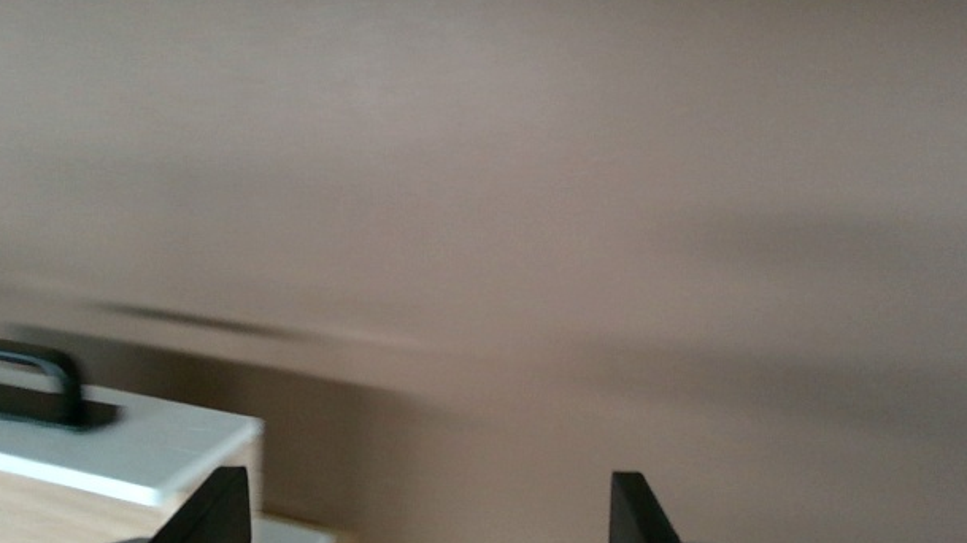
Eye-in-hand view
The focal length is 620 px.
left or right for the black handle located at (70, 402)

left

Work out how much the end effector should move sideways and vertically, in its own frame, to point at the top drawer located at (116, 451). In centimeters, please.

16.2 centimeters left, 4.9 centimeters down

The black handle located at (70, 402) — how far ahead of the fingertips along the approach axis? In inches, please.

about 6.0 inches

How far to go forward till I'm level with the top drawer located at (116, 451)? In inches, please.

about 5.1 inches

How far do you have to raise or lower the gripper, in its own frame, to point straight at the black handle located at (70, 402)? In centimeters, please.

3.2 centimeters down

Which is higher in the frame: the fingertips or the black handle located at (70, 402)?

the black handle located at (70, 402)

